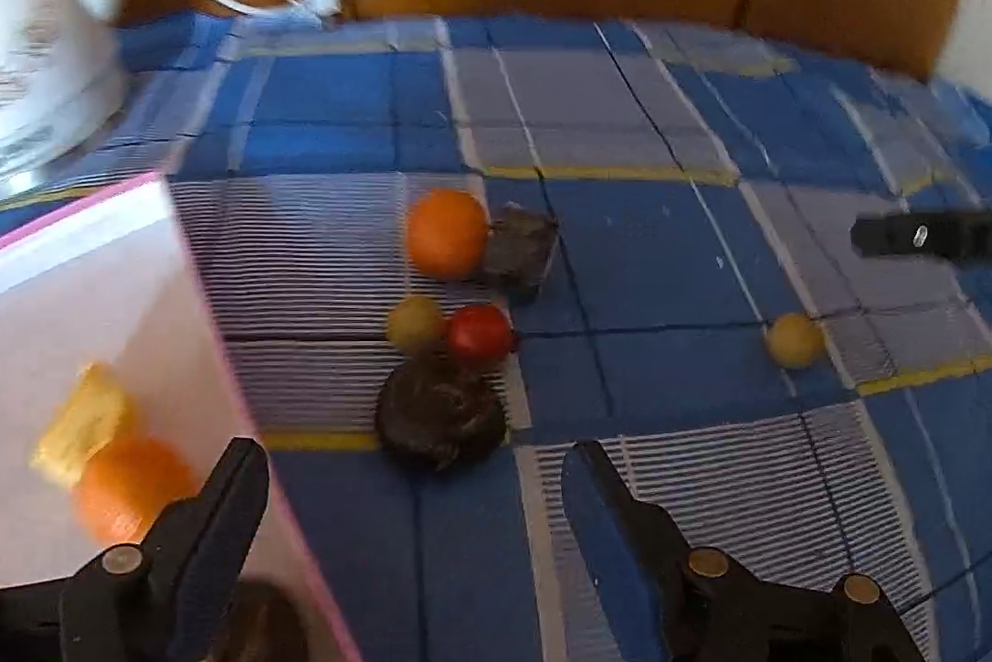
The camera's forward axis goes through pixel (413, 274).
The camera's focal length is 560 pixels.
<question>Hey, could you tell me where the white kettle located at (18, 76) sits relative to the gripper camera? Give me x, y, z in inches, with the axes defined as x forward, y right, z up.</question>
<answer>(9.9, -9.2, 5.2)</answer>
